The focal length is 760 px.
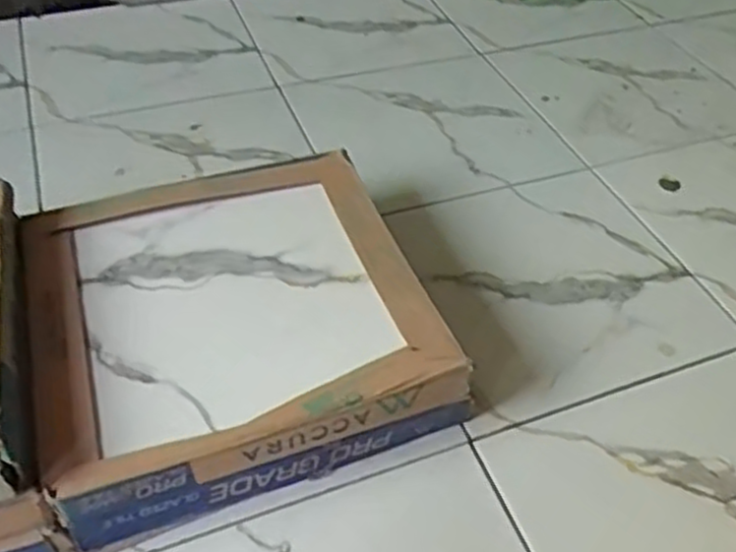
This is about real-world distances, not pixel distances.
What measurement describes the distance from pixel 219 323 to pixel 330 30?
36.26 inches

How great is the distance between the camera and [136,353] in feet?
2.574

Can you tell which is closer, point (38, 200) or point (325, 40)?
point (38, 200)

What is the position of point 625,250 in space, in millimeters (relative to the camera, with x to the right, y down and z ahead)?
(367, -37, 1051)

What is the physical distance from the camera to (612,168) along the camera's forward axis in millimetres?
1204

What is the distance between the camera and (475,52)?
148.1cm

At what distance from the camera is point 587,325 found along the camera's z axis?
3.099 ft

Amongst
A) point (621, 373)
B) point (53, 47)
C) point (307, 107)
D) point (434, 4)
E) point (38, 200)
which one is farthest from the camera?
point (434, 4)

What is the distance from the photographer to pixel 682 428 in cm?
82.6

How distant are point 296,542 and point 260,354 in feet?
0.620

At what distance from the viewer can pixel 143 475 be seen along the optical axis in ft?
2.286

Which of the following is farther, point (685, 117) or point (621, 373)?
point (685, 117)

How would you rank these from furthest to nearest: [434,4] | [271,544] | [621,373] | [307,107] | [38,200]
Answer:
[434,4]
[307,107]
[38,200]
[621,373]
[271,544]

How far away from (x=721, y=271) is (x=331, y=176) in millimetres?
553

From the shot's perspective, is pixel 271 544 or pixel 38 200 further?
pixel 38 200

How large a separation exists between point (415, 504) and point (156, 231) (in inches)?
17.33

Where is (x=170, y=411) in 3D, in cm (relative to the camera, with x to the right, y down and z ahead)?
(-18.4, 12.8, 73.5)

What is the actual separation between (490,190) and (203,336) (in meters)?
0.539

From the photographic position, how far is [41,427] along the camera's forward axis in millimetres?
715

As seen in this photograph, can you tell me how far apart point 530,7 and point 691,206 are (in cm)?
71.3

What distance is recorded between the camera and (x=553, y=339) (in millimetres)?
924

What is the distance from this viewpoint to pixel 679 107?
1321 millimetres

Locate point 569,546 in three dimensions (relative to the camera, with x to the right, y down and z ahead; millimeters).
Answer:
(200, 269, 733)
